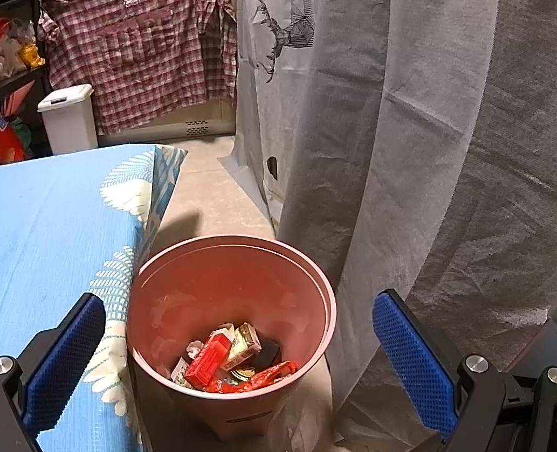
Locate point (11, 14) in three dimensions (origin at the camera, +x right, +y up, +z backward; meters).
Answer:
(-1.061, 0.858, -0.796)

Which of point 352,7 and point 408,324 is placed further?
point 352,7

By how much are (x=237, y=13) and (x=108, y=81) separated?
589mm

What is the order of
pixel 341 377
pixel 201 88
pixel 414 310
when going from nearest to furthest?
pixel 414 310 → pixel 341 377 → pixel 201 88

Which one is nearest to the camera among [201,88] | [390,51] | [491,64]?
[491,64]

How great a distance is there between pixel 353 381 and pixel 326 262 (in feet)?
0.642

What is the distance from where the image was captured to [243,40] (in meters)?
0.966

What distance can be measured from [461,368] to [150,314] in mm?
417

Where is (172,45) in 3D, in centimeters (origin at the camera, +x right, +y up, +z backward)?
(-40.8, 72.3, -113.3)

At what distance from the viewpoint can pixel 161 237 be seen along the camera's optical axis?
893 mm

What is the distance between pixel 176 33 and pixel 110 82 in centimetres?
33.6

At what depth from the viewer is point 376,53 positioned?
0.343m

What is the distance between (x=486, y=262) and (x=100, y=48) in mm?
1394

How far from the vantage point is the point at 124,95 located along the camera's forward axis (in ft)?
3.868

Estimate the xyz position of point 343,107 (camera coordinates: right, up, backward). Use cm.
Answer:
(8.6, 15.0, -40.1)

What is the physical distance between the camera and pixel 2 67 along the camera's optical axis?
0.739 metres

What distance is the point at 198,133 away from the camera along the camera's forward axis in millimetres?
1462

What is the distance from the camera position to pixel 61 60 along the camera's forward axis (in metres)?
1.008

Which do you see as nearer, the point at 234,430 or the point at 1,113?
the point at 234,430

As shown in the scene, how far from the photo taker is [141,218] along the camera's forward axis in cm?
44.0

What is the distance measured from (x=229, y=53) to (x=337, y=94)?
988mm

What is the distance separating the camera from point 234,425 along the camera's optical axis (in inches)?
14.89

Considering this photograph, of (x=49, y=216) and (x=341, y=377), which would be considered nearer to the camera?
(x=49, y=216)
